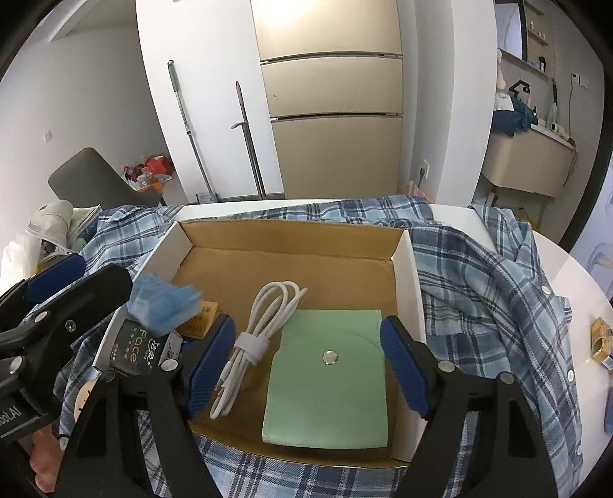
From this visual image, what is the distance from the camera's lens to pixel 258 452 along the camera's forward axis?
9.4cm

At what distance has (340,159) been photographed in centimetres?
92.5

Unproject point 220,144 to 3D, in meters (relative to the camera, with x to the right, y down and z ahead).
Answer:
(-0.576, -0.755, 1.393)

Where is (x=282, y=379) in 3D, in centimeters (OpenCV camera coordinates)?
(-1.4, 7.5, 12.9)

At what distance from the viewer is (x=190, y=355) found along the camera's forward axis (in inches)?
3.01

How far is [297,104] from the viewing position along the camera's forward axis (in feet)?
2.530

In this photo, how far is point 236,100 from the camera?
1172mm

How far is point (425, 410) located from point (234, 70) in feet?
5.144

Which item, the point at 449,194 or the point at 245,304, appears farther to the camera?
the point at 449,194

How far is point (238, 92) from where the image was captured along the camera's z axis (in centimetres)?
89.2

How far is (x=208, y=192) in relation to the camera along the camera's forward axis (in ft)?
5.496

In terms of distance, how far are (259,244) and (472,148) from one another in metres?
1.159

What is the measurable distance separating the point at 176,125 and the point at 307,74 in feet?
3.614

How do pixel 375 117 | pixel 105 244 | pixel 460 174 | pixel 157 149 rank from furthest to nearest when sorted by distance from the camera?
pixel 157 149
pixel 460 174
pixel 375 117
pixel 105 244

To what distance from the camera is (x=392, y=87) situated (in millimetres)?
672

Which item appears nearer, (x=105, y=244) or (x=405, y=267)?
(x=405, y=267)

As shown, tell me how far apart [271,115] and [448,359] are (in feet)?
3.132
